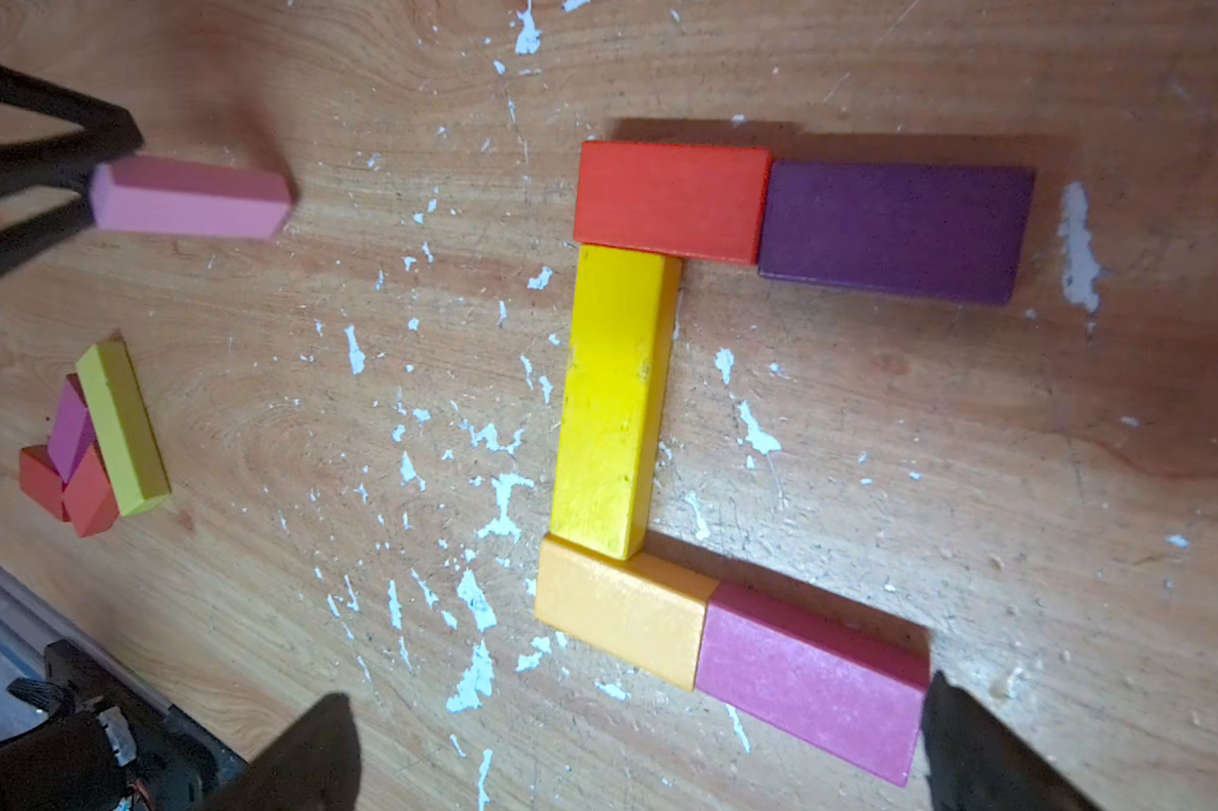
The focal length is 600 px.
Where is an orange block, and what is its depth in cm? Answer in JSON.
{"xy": [89, 498], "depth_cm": 35.6}
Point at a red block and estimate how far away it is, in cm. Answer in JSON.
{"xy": [662, 200], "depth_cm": 17.1}
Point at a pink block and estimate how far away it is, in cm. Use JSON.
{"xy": [792, 668], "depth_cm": 16.7}
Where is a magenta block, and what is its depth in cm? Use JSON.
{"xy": [72, 428], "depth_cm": 35.7}
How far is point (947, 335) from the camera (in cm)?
15.5
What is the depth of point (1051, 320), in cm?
14.4
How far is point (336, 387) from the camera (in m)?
0.266
